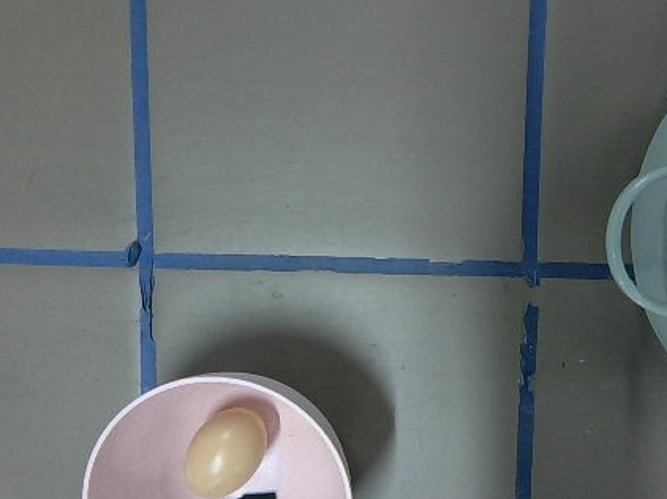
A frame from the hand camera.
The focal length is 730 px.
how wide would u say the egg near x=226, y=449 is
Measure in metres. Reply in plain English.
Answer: A gripper closing on the egg near x=226, y=449 needs an opening of about 0.041 metres.
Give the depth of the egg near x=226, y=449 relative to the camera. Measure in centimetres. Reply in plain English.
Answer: The estimated depth of the egg near x=226, y=449 from the camera is 42.8 centimetres.
